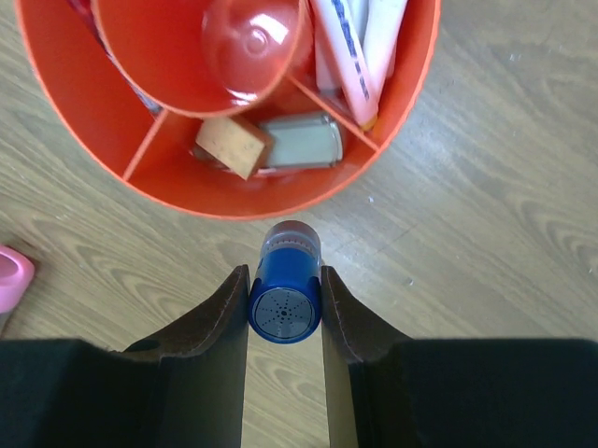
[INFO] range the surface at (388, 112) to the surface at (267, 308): 0.095 m.
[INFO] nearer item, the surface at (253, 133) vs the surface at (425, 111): The surface at (253, 133).
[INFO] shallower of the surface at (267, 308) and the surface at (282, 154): The surface at (267, 308).
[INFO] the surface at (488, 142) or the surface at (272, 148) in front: The surface at (272, 148).
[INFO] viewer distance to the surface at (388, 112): 0.154 m.
